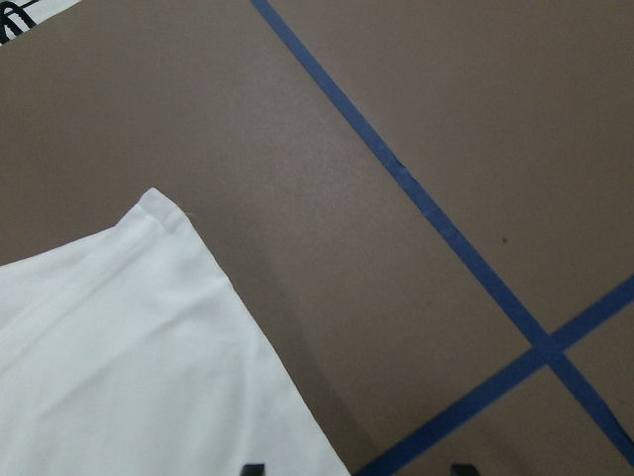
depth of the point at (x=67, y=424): 247 millimetres
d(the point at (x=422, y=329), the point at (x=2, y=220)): 277 millimetres
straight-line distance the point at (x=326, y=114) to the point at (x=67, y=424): 235 millimetres
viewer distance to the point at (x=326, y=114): 297 millimetres
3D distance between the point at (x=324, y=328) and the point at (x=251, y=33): 219 millimetres
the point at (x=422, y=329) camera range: 242 millimetres
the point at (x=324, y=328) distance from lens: 249 millimetres
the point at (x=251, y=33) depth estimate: 330 millimetres
